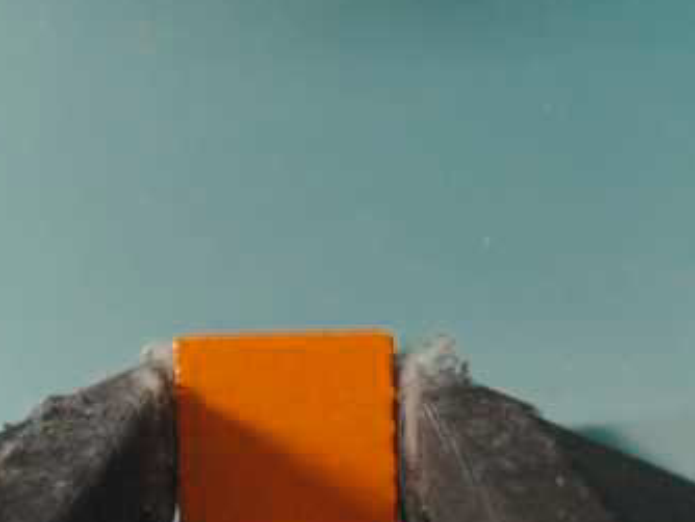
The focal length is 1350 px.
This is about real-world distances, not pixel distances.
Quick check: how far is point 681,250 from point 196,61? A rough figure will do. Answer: approximately 12 cm
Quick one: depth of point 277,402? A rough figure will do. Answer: approximately 15 cm
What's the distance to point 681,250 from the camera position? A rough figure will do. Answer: approximately 30 cm
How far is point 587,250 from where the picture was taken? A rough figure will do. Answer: approximately 30 cm
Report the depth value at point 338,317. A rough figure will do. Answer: approximately 31 cm
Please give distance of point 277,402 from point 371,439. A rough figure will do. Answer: approximately 1 cm
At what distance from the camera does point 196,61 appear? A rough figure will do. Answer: approximately 31 cm
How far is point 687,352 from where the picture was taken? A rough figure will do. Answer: approximately 30 cm
